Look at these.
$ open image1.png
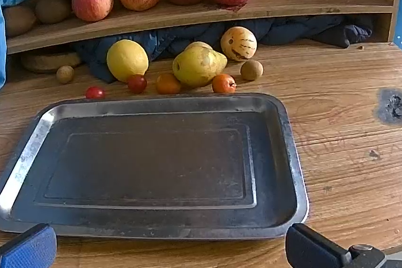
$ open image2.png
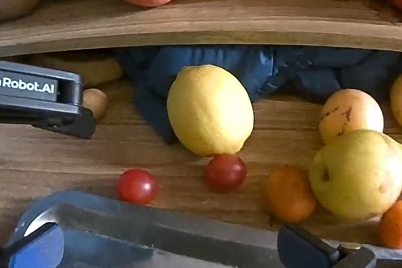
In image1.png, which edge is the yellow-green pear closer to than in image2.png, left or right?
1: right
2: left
2: left
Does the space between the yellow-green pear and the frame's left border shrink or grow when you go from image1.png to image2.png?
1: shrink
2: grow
2: grow
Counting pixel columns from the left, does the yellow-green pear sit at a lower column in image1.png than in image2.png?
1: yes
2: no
1: yes
